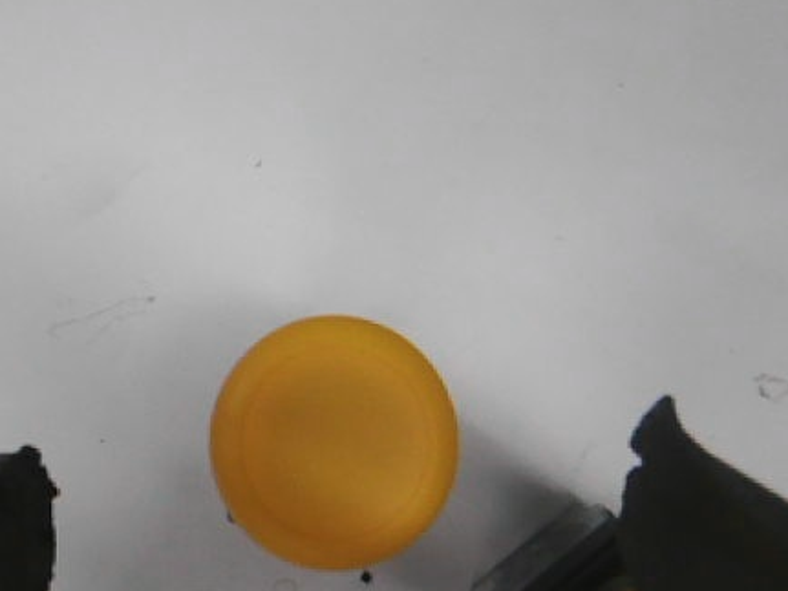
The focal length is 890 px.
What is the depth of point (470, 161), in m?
0.223
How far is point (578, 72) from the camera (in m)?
0.229
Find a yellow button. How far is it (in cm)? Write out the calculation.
Location: (331, 416)
Edge pixels: (333, 317), (333, 568)
Span in pixels = 568 − 317 = 251 px
True span ≈ 3.8 cm
Depth = focal length × true span / span in pixels = 890 × 3.8 / 251 = 13.5 cm
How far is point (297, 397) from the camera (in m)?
0.138
